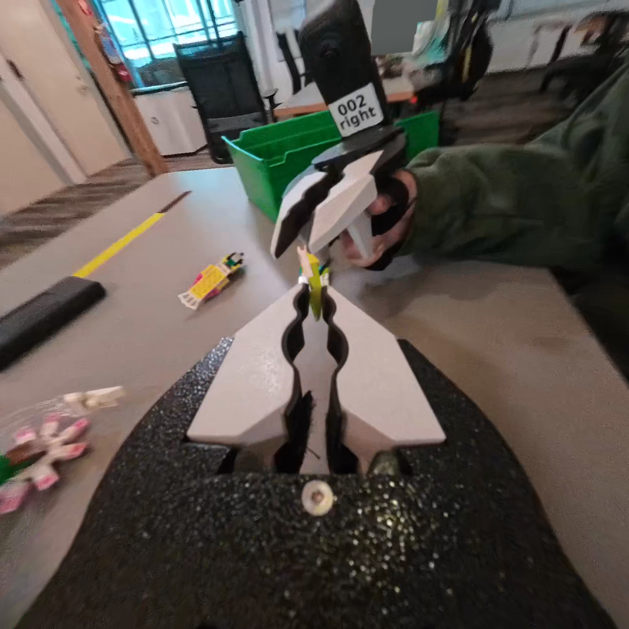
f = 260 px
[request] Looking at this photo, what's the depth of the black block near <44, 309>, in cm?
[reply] Approximately 29.4 centimeters.
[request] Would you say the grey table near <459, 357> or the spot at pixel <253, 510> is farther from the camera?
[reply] The grey table near <459, 357> is farther.
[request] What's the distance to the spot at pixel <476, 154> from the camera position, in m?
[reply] The depth is 0.261 meters.
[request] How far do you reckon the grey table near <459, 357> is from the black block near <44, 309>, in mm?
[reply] The distance is about 428 millimeters.
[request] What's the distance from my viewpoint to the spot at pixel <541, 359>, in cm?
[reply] Depth: 20.4 centimeters.
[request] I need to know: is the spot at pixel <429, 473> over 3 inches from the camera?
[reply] nope
